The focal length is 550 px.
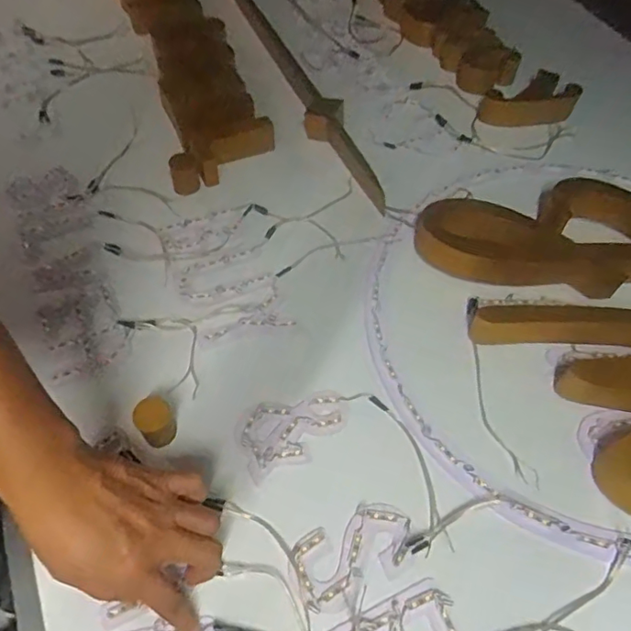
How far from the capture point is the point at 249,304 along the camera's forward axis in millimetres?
606

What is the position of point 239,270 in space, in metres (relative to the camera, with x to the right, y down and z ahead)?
(-0.087, -0.052, 0.634)

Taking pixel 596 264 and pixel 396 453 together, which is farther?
pixel 596 264

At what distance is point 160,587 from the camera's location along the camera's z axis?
0.390 meters

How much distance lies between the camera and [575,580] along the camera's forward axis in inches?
18.27

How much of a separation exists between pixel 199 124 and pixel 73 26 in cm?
35.6

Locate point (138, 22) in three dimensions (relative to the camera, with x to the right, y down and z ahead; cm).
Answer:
(-28.0, -46.5, 87.5)

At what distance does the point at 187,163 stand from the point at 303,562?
480mm

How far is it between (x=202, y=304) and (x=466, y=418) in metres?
0.303

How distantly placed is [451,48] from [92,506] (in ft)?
2.673

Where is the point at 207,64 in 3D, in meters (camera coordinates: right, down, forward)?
(-0.160, -0.372, 0.819)

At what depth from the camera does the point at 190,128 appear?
0.727 m

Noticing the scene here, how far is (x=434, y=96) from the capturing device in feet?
2.720

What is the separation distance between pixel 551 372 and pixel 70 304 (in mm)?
513

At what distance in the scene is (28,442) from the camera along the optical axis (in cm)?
35.7

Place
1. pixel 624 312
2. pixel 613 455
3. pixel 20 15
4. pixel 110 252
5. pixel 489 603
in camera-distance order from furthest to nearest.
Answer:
pixel 20 15 → pixel 110 252 → pixel 624 312 → pixel 613 455 → pixel 489 603

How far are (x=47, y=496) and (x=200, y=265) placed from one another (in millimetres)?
327

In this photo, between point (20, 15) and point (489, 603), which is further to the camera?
point (20, 15)

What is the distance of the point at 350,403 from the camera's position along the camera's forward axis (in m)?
0.544

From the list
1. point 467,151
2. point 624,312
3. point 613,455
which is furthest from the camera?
point 467,151

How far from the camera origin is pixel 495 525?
48.3 cm

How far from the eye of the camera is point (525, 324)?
564mm
